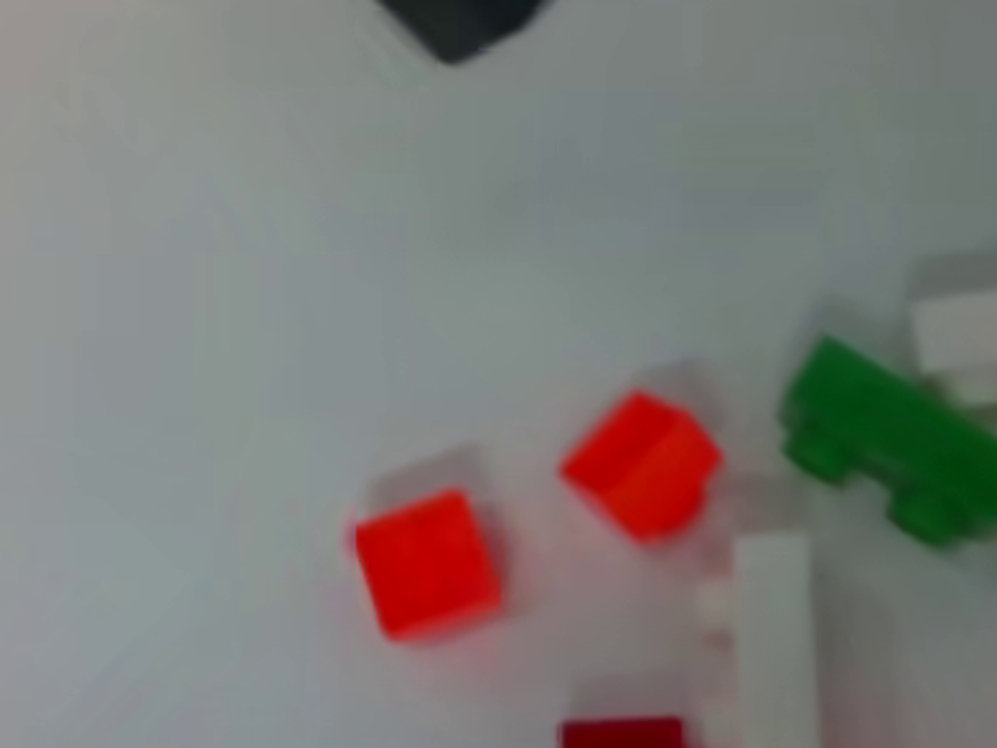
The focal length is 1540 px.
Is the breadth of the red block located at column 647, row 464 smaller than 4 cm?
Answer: yes
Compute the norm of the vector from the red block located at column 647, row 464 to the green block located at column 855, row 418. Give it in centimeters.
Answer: 2.7
